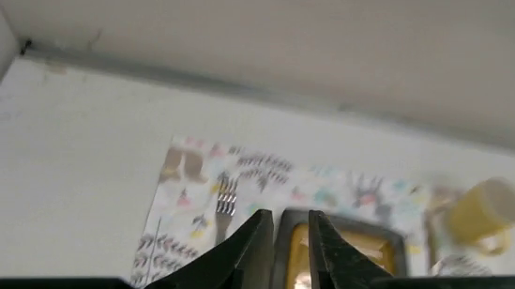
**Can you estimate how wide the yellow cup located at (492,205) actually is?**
approximately 8.4 cm

